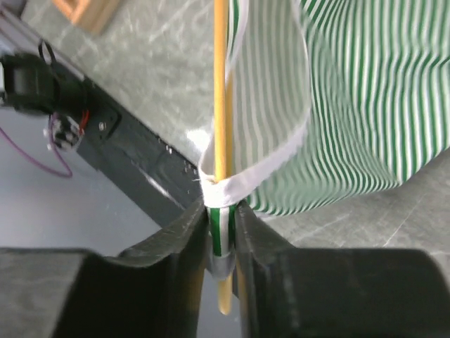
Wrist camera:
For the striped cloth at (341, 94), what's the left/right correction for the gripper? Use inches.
5.2 to the right
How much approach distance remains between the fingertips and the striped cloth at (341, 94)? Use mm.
187
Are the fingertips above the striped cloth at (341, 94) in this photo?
no
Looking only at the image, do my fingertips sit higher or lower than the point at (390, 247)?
higher
